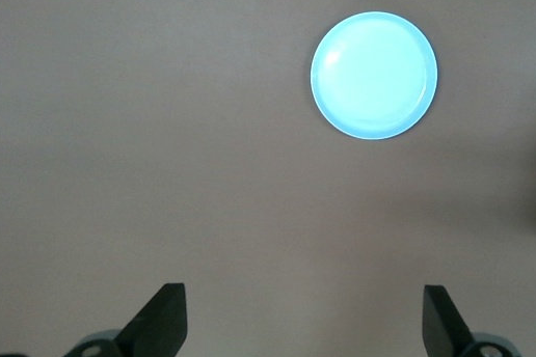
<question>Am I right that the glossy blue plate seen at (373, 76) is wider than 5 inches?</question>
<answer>Yes.</answer>
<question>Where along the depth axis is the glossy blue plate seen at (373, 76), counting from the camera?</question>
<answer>About 23.7 inches.</answer>
